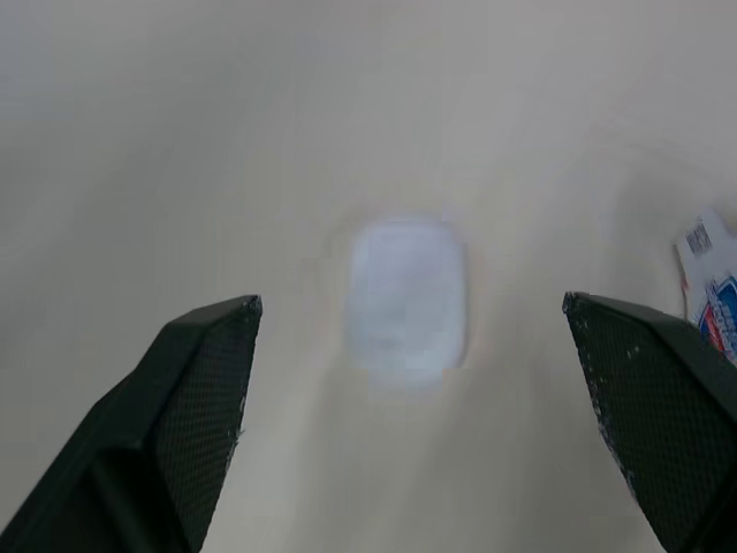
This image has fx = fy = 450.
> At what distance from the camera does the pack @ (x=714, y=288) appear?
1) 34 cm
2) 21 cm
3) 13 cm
3
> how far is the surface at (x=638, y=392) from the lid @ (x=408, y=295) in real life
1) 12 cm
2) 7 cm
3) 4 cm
2
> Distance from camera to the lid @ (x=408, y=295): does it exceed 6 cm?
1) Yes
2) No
1
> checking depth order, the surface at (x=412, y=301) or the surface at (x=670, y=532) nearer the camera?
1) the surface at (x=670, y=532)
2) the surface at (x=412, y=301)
1
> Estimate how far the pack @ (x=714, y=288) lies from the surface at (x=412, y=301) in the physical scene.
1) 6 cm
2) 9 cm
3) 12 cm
2
